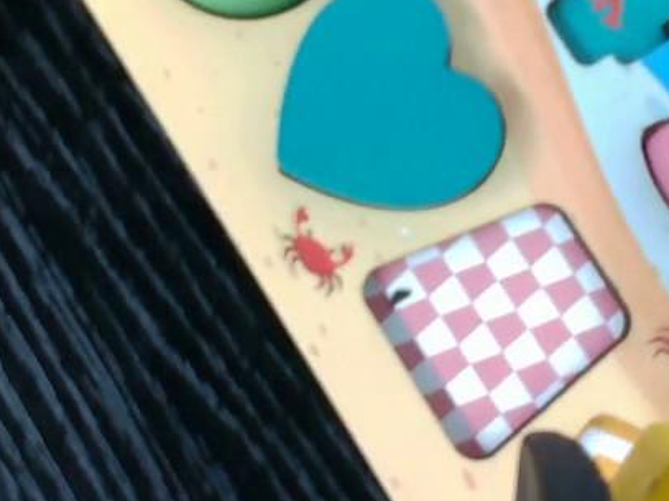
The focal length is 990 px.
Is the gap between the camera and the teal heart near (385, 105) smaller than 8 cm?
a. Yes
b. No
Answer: b
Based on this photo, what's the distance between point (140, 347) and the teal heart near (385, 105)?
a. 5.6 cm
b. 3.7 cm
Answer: a
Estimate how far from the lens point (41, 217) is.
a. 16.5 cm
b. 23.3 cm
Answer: a
